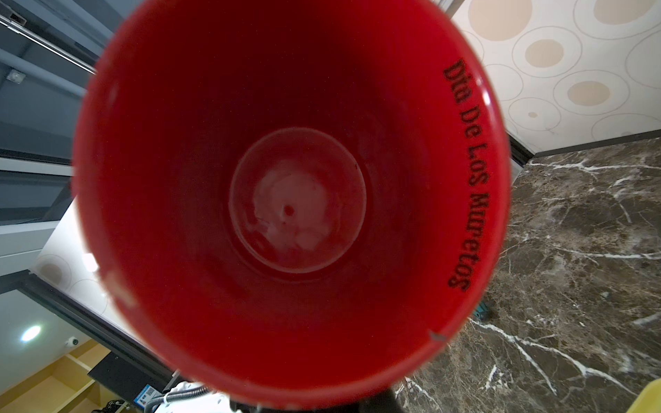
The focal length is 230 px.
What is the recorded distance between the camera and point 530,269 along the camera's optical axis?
0.444 meters

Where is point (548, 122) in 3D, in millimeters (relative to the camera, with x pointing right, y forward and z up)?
(503, 535, 182)

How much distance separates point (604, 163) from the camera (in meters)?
0.436

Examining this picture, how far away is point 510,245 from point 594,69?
0.328m

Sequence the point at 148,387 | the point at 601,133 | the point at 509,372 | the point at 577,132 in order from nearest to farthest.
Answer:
the point at 509,372, the point at 601,133, the point at 577,132, the point at 148,387

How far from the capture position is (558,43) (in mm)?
401

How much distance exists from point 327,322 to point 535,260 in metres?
0.540

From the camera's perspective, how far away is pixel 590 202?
41.9cm

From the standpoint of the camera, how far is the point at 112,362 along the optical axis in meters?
0.712

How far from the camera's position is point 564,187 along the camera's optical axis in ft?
1.581

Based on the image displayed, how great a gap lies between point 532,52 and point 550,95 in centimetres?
10.5

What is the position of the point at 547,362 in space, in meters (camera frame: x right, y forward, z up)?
(0.318, 0.342, -0.214)

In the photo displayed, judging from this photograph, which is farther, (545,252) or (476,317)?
(476,317)

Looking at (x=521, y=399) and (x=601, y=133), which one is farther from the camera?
(x=601, y=133)

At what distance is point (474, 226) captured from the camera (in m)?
0.063

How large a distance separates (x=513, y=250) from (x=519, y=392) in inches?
9.93

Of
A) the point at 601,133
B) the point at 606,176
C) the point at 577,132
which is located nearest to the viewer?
the point at 606,176

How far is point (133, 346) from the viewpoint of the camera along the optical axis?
2.041 ft

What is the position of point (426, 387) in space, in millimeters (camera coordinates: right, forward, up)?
(203, 493, -357)

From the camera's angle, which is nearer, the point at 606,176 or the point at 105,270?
the point at 105,270

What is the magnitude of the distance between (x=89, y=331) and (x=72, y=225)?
0.866ft

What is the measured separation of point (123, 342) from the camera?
0.618 m

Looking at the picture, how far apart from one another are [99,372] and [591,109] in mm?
1377
